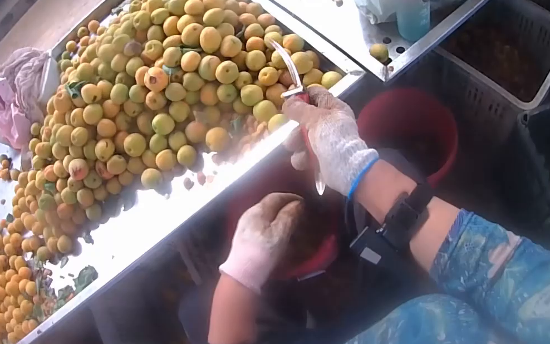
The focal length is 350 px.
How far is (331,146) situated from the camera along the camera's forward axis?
0.358 metres

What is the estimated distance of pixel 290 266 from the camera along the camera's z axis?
82.4 centimetres

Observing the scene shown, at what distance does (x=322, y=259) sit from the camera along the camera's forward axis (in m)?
0.866

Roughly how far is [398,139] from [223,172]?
47.7cm

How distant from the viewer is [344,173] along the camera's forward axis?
1.182 ft

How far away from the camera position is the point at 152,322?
848 mm

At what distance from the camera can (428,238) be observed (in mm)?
318

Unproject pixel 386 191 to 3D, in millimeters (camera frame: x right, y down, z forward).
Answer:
(114, 21, 340)

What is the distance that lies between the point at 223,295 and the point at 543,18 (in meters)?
1.065

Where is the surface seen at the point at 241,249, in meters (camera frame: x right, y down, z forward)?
(-0.037, 0.086, 0.375)

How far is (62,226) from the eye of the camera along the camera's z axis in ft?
2.352

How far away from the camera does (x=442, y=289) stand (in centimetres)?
31.8

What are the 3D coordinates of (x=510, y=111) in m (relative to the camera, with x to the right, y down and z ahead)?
(0.573, -0.131, 0.689)

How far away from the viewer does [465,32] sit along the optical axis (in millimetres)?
964
